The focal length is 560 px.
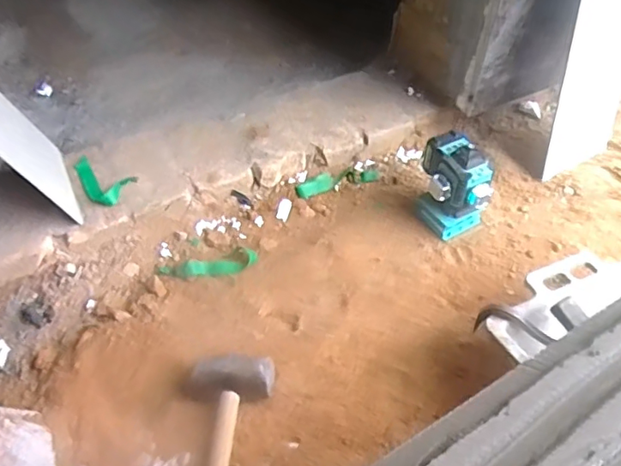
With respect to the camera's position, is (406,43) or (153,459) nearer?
(153,459)

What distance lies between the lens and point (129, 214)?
1008mm

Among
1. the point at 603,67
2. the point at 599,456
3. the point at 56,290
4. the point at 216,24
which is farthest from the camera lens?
the point at 216,24

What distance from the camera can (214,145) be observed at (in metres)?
1.13

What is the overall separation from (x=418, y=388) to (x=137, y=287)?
20.28 inches

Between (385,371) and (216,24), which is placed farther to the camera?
(216,24)

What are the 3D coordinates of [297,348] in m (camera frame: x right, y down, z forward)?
(-0.021, 0.185, 0.898)

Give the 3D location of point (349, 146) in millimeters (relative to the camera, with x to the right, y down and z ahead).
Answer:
(82, -183, 1181)

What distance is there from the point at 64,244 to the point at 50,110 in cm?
47.9

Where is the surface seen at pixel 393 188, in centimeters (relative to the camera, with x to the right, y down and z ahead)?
(17.1, -9.1, 115.8)

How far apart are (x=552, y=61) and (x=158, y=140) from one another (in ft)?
2.80

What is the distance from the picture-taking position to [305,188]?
114.7 cm

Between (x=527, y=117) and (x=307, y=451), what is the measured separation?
0.97m

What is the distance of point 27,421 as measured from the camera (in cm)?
78.5

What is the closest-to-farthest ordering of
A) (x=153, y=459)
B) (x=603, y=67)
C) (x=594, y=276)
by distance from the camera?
(x=153, y=459)
(x=594, y=276)
(x=603, y=67)

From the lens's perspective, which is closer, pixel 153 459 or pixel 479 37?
pixel 153 459

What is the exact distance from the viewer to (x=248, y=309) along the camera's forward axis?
95.2 centimetres

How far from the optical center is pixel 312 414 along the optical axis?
32.30 inches

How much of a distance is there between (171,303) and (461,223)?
0.56 metres

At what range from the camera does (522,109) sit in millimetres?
1349

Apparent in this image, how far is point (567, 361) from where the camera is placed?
0.46 metres

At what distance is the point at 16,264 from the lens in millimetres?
937

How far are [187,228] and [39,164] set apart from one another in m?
0.29
